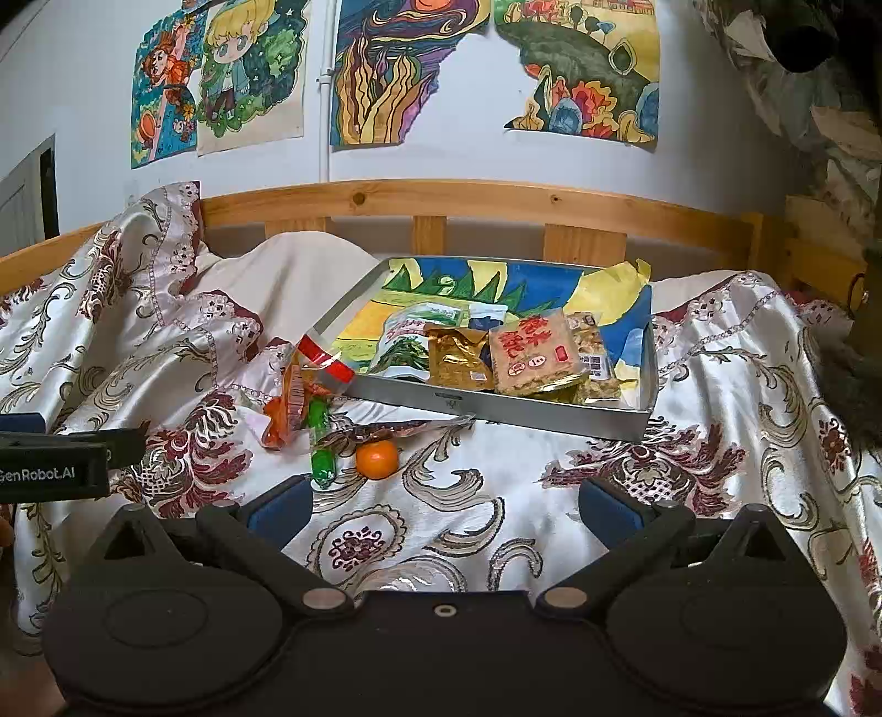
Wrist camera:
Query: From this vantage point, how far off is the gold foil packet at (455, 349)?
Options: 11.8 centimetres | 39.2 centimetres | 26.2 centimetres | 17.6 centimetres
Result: 39.2 centimetres
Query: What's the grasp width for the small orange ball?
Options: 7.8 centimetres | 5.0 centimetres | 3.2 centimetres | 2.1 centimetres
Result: 3.2 centimetres
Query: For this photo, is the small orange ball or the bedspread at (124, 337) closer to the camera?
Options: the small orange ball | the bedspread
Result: the small orange ball
